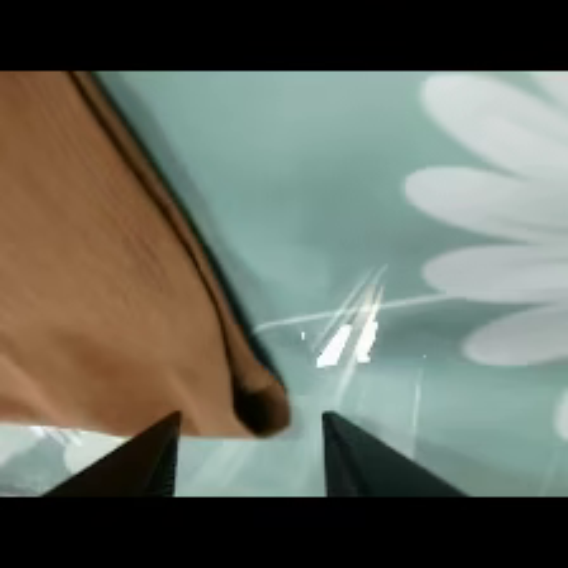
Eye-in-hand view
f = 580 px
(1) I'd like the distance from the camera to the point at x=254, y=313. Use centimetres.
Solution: About 19.9 centimetres.
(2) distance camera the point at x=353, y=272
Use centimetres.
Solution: Close to 16.5 centimetres.
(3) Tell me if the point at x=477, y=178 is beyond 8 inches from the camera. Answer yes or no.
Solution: no
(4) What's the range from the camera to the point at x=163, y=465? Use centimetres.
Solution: The camera is 16.6 centimetres from the point at x=163, y=465.
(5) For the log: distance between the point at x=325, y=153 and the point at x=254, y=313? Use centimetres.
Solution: Looks like 6.9 centimetres.
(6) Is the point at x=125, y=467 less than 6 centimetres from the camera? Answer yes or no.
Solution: no
